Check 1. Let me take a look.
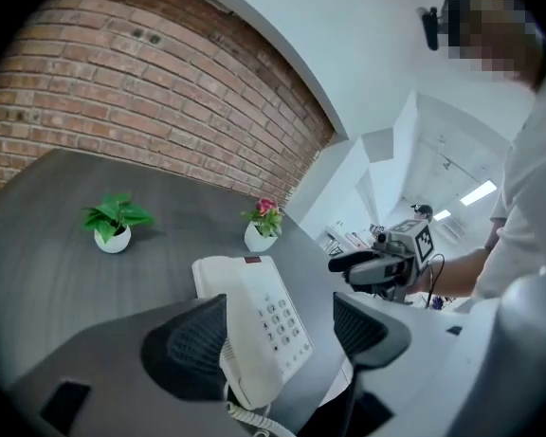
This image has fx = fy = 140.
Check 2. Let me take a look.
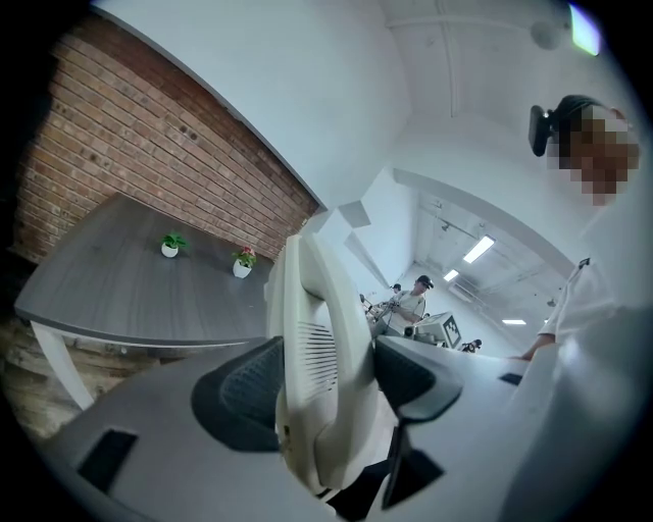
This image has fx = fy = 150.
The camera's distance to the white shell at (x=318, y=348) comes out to 10.9 cm.
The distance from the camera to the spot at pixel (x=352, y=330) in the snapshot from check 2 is 9.4 cm.
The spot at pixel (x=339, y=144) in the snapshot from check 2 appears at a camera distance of 98.1 cm.
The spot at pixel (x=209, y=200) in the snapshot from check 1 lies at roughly 50.5 cm from the camera.
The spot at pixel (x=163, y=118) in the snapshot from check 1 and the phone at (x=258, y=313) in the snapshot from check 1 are 65.6 cm apart.
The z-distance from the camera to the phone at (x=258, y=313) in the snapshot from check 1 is 18.0 cm.
